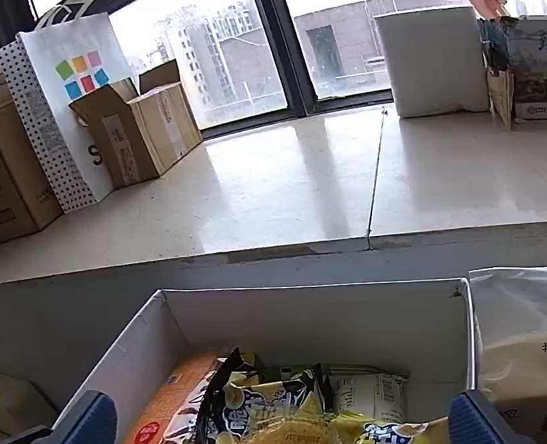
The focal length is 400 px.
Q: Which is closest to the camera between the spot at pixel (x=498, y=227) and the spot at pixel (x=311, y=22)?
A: The spot at pixel (x=498, y=227) is in front.
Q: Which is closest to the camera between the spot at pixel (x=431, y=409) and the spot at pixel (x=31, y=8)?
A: The spot at pixel (x=431, y=409) is in front.
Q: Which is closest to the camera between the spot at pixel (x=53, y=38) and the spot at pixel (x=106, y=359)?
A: The spot at pixel (x=106, y=359) is in front.
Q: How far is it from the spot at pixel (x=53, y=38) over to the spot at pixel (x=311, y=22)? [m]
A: 0.542 metres
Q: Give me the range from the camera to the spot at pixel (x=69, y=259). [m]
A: Estimated at 0.535 metres.
